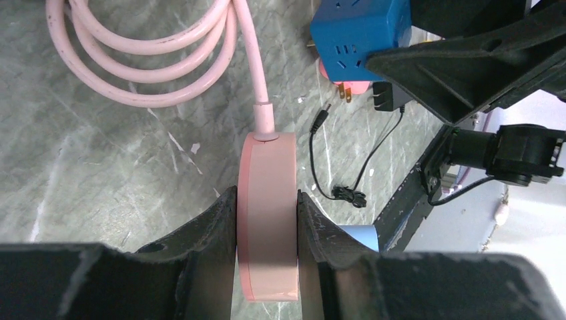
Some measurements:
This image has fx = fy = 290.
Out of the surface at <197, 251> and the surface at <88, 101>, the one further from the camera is the surface at <88, 101>.
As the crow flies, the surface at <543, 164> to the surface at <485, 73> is 0.312 m.
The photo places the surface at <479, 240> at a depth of 0.788 m.
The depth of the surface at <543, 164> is 0.387 m.
